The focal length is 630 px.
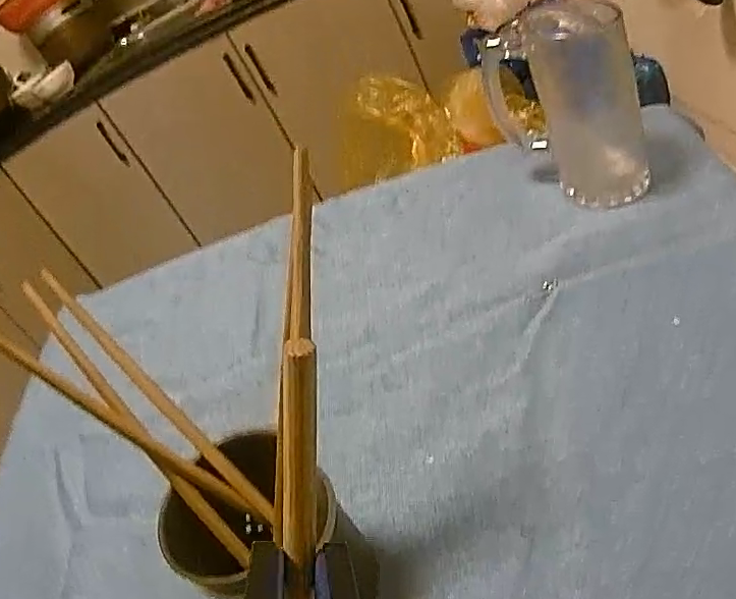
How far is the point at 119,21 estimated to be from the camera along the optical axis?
5.646ft

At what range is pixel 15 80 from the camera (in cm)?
171.7

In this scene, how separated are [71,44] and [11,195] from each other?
0.474 m

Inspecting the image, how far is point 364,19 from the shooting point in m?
1.324

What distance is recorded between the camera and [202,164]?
5.035ft

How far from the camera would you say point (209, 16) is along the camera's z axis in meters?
1.312

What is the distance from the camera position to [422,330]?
1.457 feet

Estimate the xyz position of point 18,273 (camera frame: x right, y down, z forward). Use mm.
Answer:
(-874, -91, 1411)

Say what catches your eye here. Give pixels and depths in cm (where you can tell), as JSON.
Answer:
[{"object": "blue towel", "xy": [604, 457], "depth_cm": 32.4}, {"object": "clear glass mug", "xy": [592, 111]}, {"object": "pale chopstick", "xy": [298, 466]}]

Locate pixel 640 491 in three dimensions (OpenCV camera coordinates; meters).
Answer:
(0.148, 0.096, 0.300)

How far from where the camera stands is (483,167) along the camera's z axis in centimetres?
56.9

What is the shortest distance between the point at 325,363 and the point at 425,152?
380 mm

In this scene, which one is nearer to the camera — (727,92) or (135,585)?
(135,585)

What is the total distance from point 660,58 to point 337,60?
79.0 centimetres

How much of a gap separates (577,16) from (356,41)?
3.409 feet

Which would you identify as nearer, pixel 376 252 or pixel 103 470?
pixel 103 470

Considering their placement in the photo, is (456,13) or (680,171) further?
(456,13)

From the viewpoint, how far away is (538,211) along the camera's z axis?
0.497 metres
